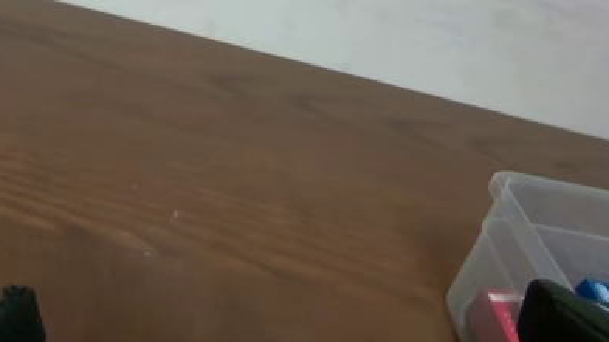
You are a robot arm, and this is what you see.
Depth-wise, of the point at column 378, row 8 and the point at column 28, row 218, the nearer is the point at column 28, row 218.
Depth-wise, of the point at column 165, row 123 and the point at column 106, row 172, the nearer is the point at column 106, row 172.
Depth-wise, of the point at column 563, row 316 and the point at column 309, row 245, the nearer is the point at column 563, row 316.
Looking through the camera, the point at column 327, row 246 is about 365 mm away.
